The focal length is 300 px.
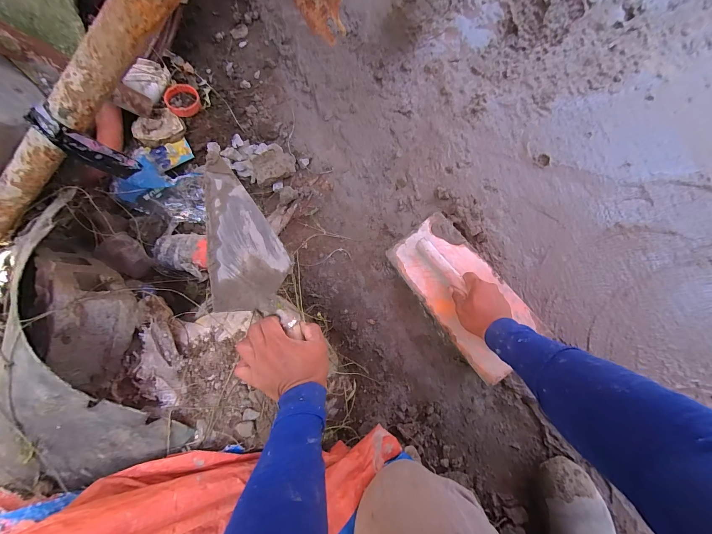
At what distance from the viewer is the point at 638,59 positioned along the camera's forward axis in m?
0.67

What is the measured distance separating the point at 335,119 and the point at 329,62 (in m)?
0.14

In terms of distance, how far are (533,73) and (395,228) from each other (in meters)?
0.47

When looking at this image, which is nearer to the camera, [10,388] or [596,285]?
[10,388]

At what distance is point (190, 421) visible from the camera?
430mm

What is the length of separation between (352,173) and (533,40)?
57.1cm

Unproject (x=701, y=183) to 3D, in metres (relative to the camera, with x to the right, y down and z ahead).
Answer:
(0.707, -0.172, 0.622)

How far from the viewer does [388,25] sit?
74.0cm

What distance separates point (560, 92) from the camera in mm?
672

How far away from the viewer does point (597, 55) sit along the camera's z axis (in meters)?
0.69

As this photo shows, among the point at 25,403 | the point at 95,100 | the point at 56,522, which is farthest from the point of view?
the point at 95,100

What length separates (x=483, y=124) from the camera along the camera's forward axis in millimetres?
672

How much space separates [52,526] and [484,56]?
3.537 ft

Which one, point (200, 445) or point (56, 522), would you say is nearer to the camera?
point (56, 522)

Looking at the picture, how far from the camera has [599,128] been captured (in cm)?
65.1

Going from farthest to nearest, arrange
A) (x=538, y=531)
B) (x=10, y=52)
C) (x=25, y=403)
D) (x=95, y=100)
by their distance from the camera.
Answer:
(x=538, y=531)
(x=10, y=52)
(x=95, y=100)
(x=25, y=403)

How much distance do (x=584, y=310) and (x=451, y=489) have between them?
44.6 cm

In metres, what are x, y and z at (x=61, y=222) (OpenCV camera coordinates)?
(-0.651, -0.099, 0.667)

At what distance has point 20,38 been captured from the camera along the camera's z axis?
0.49 m

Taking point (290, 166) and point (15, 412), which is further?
point (290, 166)

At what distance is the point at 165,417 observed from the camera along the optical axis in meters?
0.41

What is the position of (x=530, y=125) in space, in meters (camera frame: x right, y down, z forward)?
(0.384, -0.310, 0.667)

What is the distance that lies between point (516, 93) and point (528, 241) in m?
0.33
